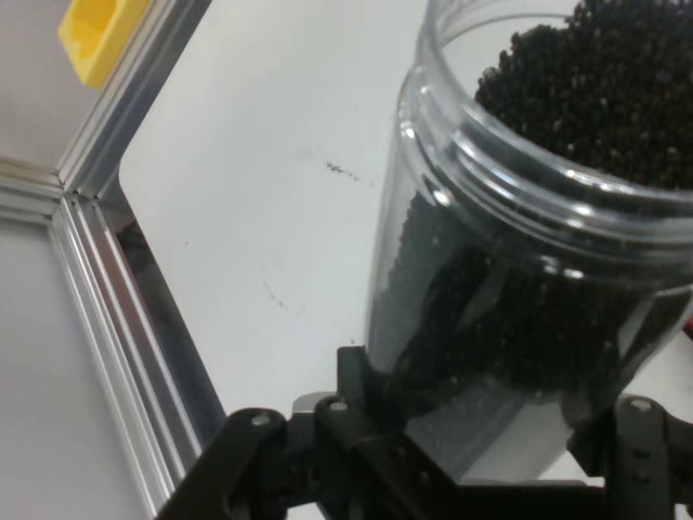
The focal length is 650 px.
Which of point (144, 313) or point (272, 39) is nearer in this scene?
point (272, 39)

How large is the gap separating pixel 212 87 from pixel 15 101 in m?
0.585

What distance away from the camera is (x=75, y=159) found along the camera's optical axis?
2.847 feet

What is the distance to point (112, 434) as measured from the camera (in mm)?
690

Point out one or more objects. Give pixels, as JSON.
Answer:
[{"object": "jar", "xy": [509, 294]}]

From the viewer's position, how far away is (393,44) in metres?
0.486

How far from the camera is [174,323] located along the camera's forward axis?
0.840 meters

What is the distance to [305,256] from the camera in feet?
1.676

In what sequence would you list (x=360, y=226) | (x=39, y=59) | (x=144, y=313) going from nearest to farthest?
(x=360, y=226), (x=144, y=313), (x=39, y=59)

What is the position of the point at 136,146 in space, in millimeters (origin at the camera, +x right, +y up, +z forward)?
(-224, 121, 705)

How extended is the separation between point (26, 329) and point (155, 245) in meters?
0.210

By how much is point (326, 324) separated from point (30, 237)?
545 mm

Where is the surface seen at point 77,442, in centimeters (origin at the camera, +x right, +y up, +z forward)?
(-27.2, -18.5, 66.8)

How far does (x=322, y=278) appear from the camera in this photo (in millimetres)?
496

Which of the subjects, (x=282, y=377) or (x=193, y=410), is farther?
(x=193, y=410)

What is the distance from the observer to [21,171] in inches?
33.92

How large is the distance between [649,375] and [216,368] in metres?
0.347

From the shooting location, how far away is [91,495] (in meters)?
0.634
